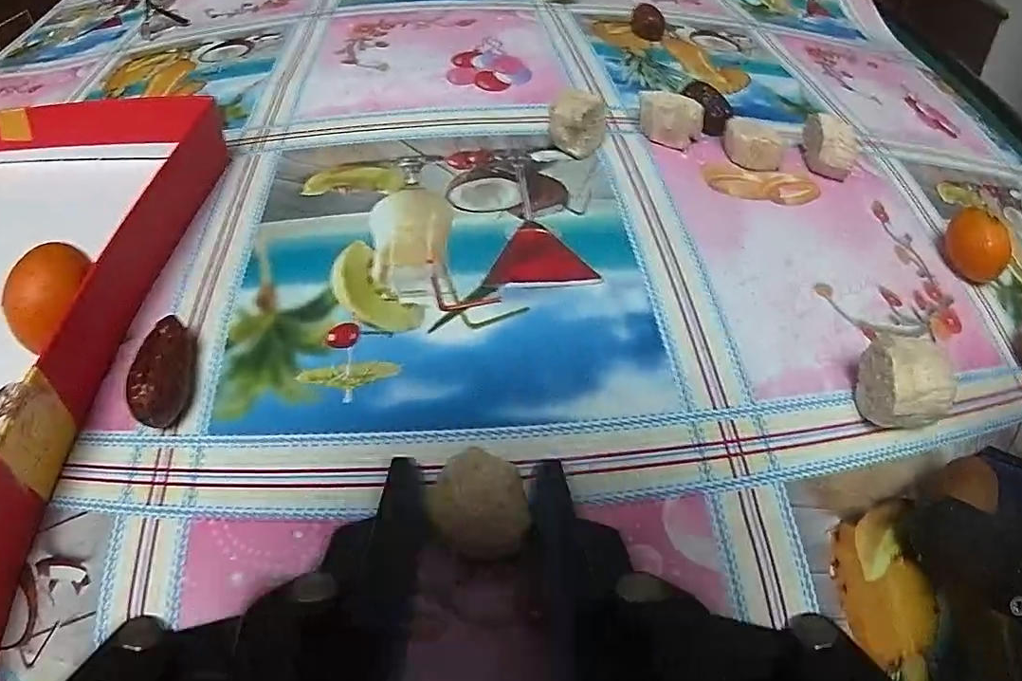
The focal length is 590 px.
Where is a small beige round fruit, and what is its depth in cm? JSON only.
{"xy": [481, 515], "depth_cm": 10.8}
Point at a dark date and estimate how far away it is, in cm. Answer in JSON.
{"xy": [159, 371], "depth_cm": 12.9}
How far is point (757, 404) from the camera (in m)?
0.139
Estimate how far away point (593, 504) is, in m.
0.123
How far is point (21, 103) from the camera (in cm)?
26.2
